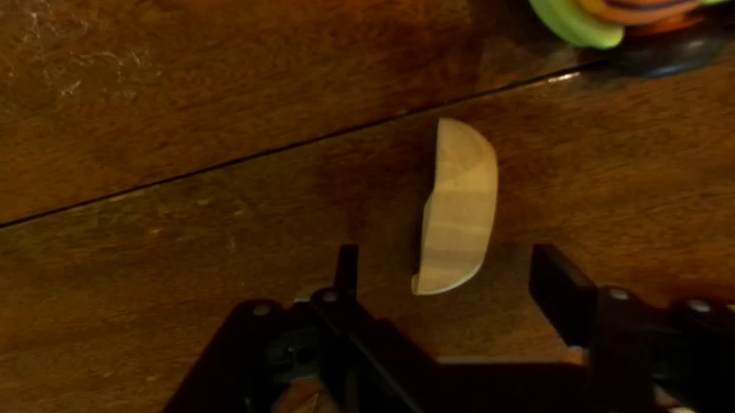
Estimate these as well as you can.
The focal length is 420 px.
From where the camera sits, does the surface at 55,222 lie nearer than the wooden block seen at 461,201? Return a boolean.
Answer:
False
